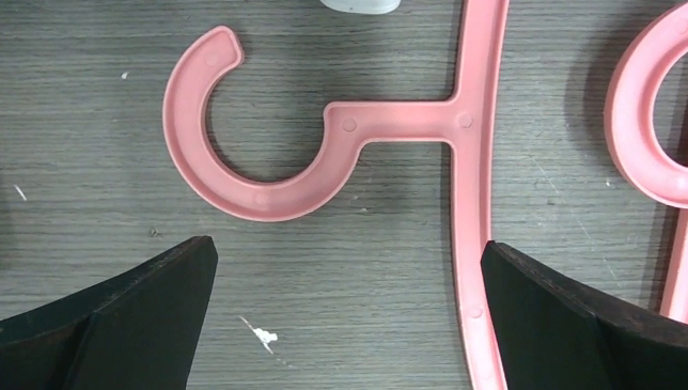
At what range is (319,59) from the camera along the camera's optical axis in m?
0.182

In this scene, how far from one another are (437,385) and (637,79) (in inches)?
6.25

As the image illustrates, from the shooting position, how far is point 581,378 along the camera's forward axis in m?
0.083

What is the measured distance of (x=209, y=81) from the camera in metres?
0.180

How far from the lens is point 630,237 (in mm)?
201

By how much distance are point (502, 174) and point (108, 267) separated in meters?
0.177

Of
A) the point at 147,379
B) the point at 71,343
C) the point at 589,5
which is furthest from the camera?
the point at 589,5

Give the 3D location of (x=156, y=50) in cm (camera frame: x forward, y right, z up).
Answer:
(18.1, -7.3, 5.6)

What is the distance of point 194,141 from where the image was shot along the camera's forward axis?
7.45 inches

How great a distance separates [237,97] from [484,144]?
0.101 m

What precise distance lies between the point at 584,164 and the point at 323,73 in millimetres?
116

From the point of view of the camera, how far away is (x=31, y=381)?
0.067m

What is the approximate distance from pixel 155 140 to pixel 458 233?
0.132 m

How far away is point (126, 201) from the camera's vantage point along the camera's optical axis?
0.650 ft

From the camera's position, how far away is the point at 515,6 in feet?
0.577

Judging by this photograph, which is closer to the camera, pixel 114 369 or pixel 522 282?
pixel 114 369

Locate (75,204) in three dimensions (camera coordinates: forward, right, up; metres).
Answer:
(0.199, -0.115, -0.004)

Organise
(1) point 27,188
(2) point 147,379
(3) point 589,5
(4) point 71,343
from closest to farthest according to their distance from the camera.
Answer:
(4) point 71,343
(2) point 147,379
(3) point 589,5
(1) point 27,188

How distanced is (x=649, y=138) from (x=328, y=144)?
0.123 meters

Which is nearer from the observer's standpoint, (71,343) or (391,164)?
(71,343)

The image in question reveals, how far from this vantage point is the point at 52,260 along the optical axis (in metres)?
0.206

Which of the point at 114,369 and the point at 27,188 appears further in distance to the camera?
the point at 27,188

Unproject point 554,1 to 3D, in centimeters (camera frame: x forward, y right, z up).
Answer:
(17.5, 8.1, 7.4)
